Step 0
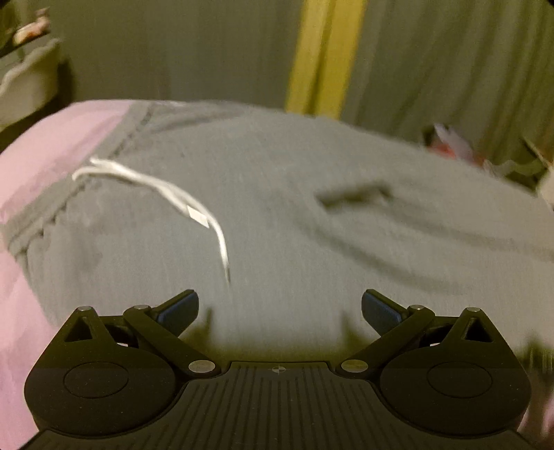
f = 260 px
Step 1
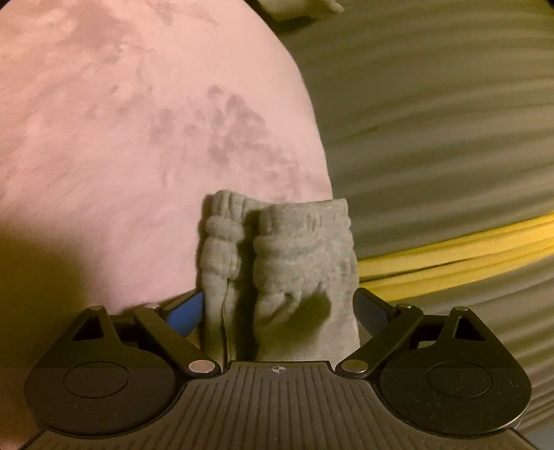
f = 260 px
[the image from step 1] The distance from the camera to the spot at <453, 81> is 87 centimeters.
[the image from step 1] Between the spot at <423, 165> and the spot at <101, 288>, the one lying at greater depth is the spot at <423, 165>.
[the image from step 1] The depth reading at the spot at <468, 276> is 100 centimeters.
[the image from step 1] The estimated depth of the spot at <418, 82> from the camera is 95 centimeters.
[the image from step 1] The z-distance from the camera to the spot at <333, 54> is 110 centimeters.
